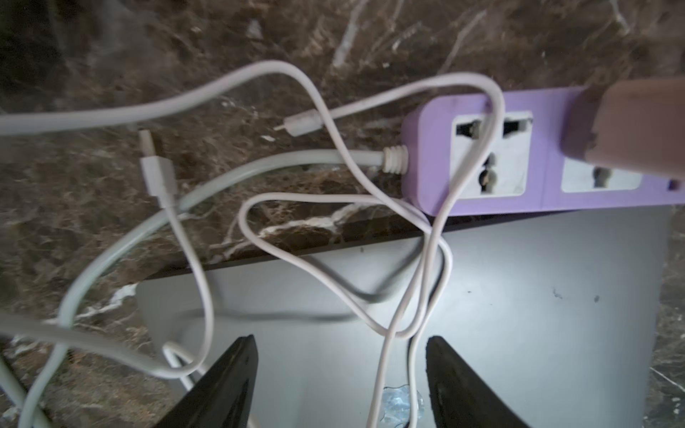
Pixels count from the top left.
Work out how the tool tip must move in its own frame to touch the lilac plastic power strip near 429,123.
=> right by 1.5 in, then up by 2.9 in, then forward by 1.8 in
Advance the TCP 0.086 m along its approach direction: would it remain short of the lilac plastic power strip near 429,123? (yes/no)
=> no
